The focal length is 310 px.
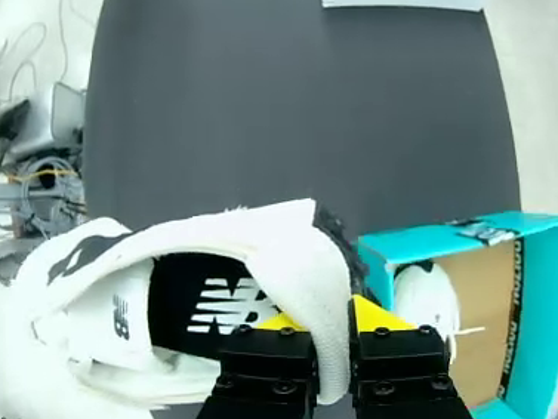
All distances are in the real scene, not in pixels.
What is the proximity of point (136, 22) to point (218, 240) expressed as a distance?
0.501 m

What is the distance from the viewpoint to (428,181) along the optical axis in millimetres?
422

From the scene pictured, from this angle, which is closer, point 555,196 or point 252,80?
point 252,80

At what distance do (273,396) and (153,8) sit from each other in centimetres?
56.2

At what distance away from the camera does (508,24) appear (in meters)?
1.098

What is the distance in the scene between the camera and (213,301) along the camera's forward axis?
147 millimetres

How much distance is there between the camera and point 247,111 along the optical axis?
42.7 centimetres

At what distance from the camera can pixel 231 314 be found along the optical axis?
143mm

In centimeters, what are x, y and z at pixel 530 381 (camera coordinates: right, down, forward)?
(40.3, 31.1, 34.4)

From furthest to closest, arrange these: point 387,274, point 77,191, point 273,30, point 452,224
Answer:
point 77,191, point 273,30, point 452,224, point 387,274

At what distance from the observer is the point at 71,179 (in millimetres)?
1055

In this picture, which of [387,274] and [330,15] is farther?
[330,15]

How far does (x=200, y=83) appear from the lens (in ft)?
1.400

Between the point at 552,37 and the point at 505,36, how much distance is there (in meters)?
0.428

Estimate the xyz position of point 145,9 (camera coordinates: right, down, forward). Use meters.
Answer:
(-0.246, -0.327, 0.423)

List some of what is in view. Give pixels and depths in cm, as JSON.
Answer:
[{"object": "black table", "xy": [292, 104], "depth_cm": 42.3}, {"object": "white shoe", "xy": [144, 283], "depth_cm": 12.6}, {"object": "open teal shoebox", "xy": [545, 311], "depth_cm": 33.1}]

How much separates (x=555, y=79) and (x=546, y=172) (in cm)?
56.2

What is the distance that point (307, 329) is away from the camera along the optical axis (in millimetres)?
95
